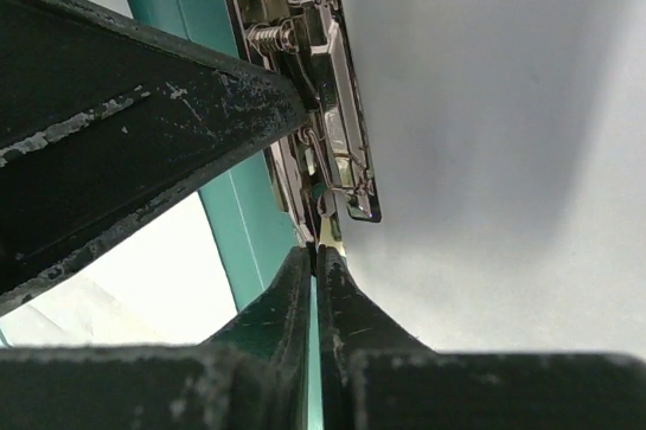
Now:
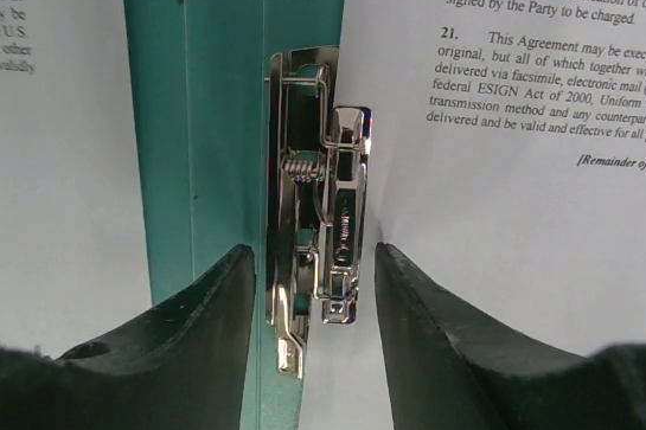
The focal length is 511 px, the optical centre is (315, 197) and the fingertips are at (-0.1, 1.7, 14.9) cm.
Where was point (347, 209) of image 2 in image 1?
[327, 78]
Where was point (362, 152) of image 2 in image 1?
[331, 6]
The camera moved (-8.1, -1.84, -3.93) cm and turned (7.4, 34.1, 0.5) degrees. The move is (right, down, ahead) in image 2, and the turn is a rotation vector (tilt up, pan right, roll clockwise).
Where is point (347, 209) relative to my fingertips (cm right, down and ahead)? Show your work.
Match in image 1: (327, 78)
Lens distortion: small
Without the rotation = (327, 78) rotated by (-7.4, -34.1, -0.5) degrees = (-11, 134)
Disparity in x = -11 − 347 = -358 px
Pixels from centre = -11 − 315 = -326 px
Depth = (focal length × move right − pixels from centre × move ahead) / disparity = (511 × (-8.1) − (-326) × (-3.93)) / (-358) = (-4139.1 − 1281.18) / (-358) = -5420.28 / (-358) = 15.1 cm
Right of the camera = (x − centre x) × depth / focal length = (347 − 315) × 15.1 / 511 = 0.9 cm
Down from the camera = (y − centre y) × depth / focal length = (209 − 197) × 15.1 / 511 = 0.4 cm
Offset = (right, down, depth) − fingertips = (0.9, 0.4, 15.1) − (-0.1, 1.7, 14.9) = (1.0, -1.3, 0.2) cm
If I closed now, would that point be between the fingertips? maybe
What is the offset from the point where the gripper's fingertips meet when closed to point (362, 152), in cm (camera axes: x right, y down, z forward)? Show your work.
Match in image 1: (331, 6)
Lens distortion: small
Without the rotation = (331, 6) rotated by (-7.4, -34.1, -0.5) degrees = (-3, 55)
Disparity in x = -3 − 362 = -365 px
Pixels from centre = -3 − 315 = -318 px
Depth = (focal length × move right − pixels from centre × move ahead) / disparity = (511 × (-8.1) − (-318) × (-3.93)) / (-365) = (-4139.1 − 1249.74) / (-365) = -5388.84 / (-365) = 14.8 cm
Right of the camera = (x − centre x) × depth / focal length = (362 − 315) × 14.8 / 511 = 1.4 cm
Down from the camera = (y − centre y) × depth / focal length = (152 − 197) × 14.8 / 511 = -1.3 cm
Offset = (right, down, depth) − fingertips = (1.4, -1.3, 14.8) − (-0.1, 1.7, 14.9) = (1.5, -3.0, -0.1) cm
If I closed now, would that point be between the fingertips? no
